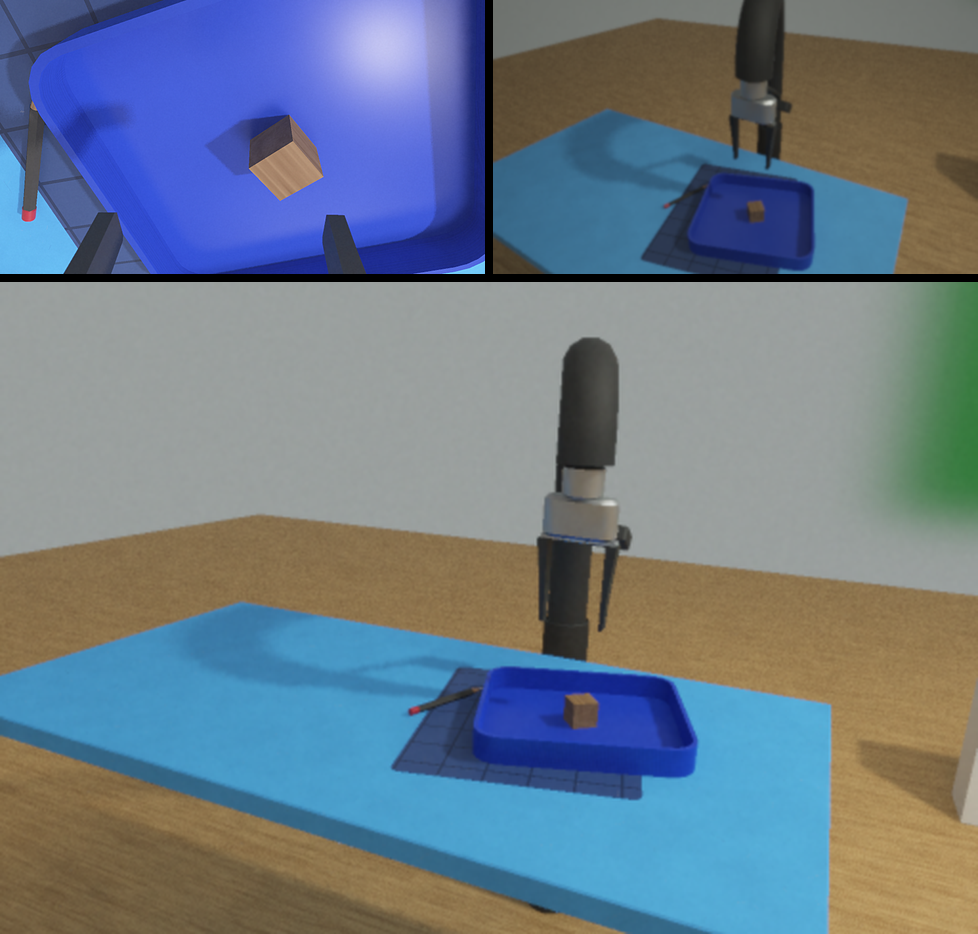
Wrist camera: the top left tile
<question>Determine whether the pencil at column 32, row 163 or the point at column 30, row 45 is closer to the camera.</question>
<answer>The point at column 30, row 45</answer>
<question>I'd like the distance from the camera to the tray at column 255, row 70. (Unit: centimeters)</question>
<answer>23.4cm</answer>
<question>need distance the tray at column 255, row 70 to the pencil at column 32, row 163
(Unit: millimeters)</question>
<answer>187mm</answer>
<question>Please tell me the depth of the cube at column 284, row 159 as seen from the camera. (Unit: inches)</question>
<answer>8.9in</answer>
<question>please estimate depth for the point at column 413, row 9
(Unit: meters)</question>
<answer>0.210m</answer>
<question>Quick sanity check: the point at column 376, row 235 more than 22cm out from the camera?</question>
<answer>Yes</answer>
